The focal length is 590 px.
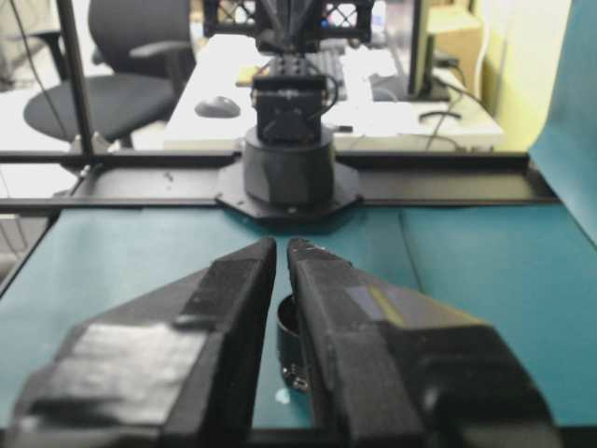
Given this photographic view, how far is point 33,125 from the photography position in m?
1.89

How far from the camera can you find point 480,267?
2.323 ft

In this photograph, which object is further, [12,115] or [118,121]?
[12,115]

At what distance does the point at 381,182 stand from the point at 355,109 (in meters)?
0.45

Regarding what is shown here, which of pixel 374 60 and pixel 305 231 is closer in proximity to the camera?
pixel 305 231

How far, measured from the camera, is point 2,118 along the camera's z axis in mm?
2177

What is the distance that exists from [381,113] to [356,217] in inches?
22.16

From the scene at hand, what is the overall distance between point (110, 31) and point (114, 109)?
17.78 inches

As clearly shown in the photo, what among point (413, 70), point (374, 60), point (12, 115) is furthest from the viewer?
point (12, 115)

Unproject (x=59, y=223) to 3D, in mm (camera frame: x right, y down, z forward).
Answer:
(-345, -38, 796)

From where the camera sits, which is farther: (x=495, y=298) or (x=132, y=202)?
(x=132, y=202)

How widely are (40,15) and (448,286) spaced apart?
257.8 cm

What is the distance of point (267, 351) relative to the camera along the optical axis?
22.18 inches

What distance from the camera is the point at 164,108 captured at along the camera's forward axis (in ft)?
7.14

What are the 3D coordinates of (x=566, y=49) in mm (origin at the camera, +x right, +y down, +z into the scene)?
(387, -305, 874)

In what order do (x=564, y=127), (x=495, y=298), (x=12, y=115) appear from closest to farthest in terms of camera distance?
(x=495, y=298), (x=564, y=127), (x=12, y=115)

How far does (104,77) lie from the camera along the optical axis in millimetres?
2482

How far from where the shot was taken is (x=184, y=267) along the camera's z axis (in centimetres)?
69.8

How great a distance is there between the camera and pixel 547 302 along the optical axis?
643 mm

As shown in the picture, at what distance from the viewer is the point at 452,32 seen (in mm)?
2029

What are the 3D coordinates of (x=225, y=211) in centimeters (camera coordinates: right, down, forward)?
(-12.1, -5.7, 83.4)

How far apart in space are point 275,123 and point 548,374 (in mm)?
424

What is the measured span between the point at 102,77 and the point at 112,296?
6.941ft
